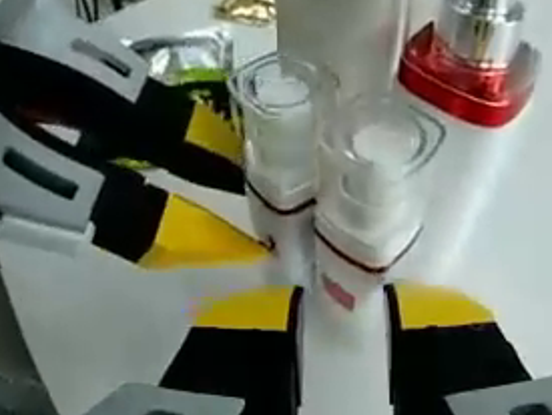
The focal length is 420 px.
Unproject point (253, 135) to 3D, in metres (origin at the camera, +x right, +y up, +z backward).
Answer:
(-0.006, 0.021, -0.121)

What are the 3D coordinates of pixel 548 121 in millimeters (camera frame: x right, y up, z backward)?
(197, 54, -257)

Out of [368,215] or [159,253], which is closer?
[368,215]

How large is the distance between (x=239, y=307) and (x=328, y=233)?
3.9cm

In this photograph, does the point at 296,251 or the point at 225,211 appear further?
the point at 225,211

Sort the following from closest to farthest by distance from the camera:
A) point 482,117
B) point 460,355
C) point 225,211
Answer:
1. point 460,355
2. point 482,117
3. point 225,211

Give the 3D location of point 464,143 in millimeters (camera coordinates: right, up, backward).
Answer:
(51, 16, -107)

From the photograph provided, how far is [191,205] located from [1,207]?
0.216ft

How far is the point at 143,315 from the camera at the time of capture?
208 mm

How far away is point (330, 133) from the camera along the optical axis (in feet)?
0.351

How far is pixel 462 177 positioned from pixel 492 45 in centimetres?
4.1

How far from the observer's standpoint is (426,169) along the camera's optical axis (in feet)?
0.331

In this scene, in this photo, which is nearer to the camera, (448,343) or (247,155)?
(448,343)

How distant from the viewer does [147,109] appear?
151mm

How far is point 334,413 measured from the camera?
0.567 ft

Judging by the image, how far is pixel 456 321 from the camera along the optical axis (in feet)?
0.285

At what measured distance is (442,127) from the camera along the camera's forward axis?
0.326 feet

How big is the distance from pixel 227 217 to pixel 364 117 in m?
0.145

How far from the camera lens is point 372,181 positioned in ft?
0.331

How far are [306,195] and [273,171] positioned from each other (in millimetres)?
14

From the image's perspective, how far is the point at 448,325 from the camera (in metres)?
0.086

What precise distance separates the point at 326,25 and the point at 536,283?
0.566ft

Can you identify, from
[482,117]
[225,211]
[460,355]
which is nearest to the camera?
[460,355]
